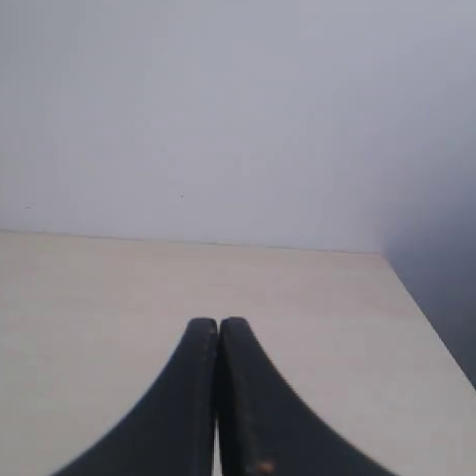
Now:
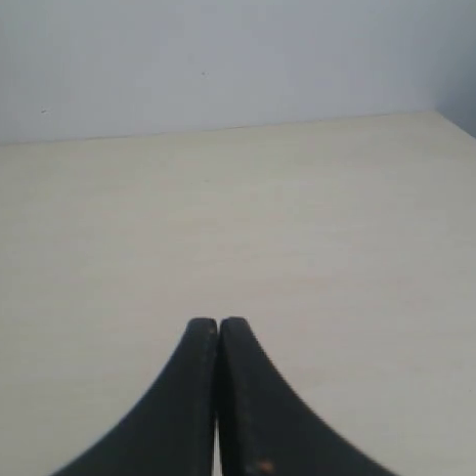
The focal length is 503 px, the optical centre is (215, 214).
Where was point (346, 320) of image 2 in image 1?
out of view
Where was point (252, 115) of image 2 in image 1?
[221, 238]
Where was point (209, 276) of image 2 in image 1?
hidden
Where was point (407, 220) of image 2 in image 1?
[338, 387]
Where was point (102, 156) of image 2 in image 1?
[78, 263]
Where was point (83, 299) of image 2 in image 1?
[39, 441]
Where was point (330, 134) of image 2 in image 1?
[287, 270]
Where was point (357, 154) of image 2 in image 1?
[307, 299]
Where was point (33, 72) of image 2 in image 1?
[26, 177]
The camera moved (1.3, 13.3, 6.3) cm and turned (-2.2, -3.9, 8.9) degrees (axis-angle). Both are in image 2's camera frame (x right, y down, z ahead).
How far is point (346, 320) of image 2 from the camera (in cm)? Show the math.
In image 1: out of view, so can't triangulate
Depth by eye ≈ 37.0 cm
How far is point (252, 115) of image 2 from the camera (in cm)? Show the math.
In image 1: (221, 238)
Lens distortion: small
Corrected for the turn = (221, 238) rotated by (2.2, 3.9, -8.9) degrees = (257, 215)
Parallax in y = 215 − 115 = 100 px
Pixels from centre = 215 − 214 = 1 px
Depth = (focal length × move down − pixels from centre × move ahead) ÷ parallax = (503 × 13.3 − 1 × 6.3) ÷ 100 = (6689.9 − 6.3) ÷ 100 = 6683.6 ÷ 100 = 66.8 cm
